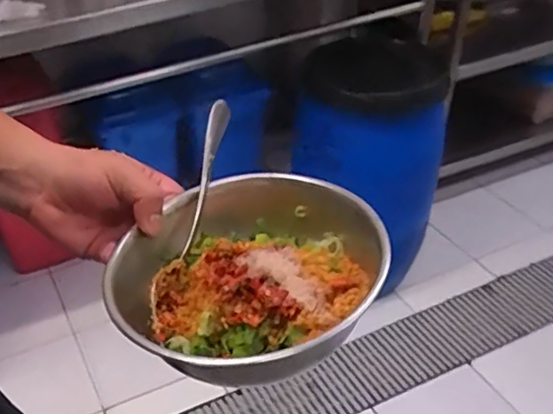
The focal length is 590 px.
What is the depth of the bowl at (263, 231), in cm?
37.6
